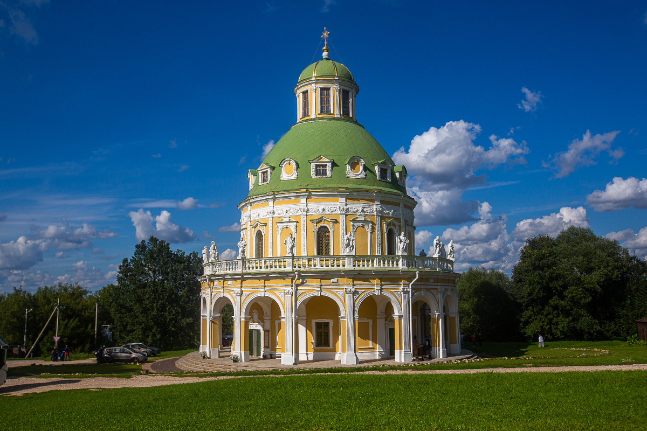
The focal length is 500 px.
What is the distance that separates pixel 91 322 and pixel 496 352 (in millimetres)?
41047

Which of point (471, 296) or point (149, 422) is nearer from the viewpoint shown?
point (149, 422)

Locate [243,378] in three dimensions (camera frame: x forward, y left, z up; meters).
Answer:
(21.69, 3.48, -7.09)

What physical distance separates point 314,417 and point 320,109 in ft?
92.8

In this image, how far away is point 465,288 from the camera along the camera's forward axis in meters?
65.9

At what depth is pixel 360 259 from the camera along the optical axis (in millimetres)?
28812

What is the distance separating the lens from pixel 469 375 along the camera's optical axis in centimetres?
1981

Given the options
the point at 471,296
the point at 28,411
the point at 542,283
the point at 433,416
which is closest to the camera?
the point at 433,416

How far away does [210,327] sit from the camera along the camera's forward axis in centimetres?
3247

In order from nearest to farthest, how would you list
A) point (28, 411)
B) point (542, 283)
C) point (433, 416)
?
1. point (433, 416)
2. point (28, 411)
3. point (542, 283)

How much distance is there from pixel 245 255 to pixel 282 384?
13541 millimetres

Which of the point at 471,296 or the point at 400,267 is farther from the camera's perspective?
the point at 471,296

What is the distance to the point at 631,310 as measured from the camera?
50.5 metres

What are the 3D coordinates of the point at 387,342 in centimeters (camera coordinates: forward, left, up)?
(3094, -399, -790)

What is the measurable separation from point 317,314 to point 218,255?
29.4 ft

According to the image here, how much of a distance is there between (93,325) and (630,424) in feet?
176

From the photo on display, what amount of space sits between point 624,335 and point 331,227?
3605cm

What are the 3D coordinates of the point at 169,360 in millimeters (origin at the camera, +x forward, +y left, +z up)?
(36531, 11306, -10595)

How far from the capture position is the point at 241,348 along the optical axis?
97.0ft

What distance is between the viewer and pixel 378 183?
112ft

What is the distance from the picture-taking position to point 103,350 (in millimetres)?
35562

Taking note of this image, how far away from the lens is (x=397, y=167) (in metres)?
36.5

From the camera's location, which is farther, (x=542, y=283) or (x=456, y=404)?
(x=542, y=283)
